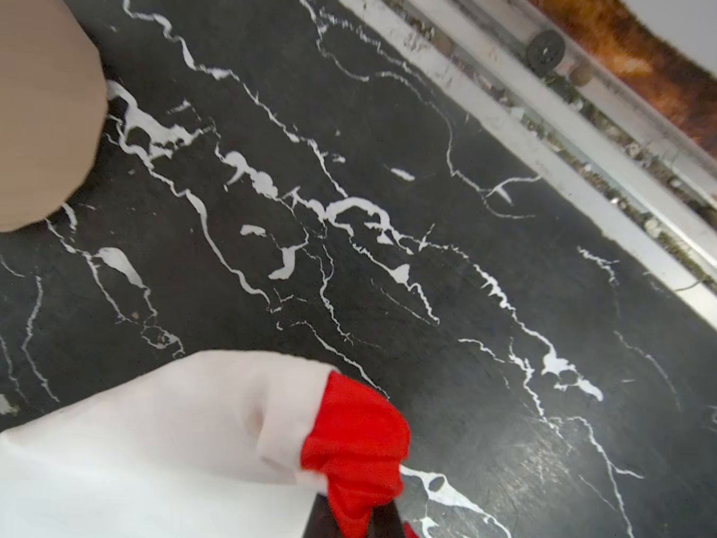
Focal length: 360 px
is the spot at pixel (61, 513) behind the spot at pixel (716, 186) depth-wise
True or false?
False
Measure the spot at pixel (61, 513) to the spot at pixel (663, 159), straight line. Tell me briefly.
Close to 295 millimeters.
What's the camera depth reading for the spot at pixel (663, 159)? Tell me briefly.
Maybe 186 millimeters.
